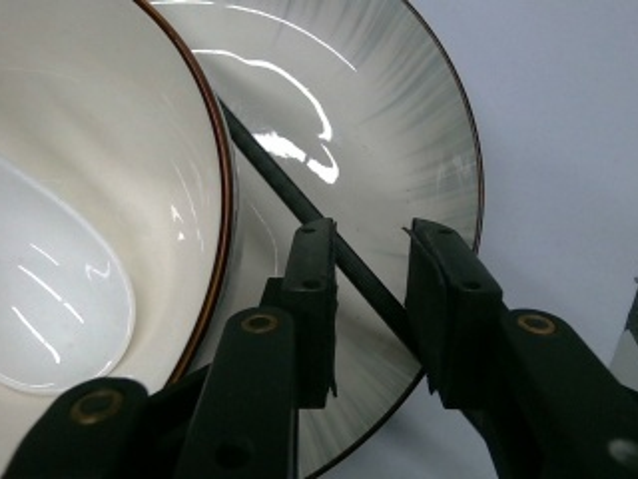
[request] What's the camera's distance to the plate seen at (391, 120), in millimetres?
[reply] 137
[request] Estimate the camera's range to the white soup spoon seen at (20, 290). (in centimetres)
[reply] 11.2
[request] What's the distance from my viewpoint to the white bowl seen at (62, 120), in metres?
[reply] 0.124
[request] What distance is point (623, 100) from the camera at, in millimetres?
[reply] 157
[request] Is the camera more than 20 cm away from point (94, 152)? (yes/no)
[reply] no
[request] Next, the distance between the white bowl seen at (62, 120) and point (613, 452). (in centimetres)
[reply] 14.2
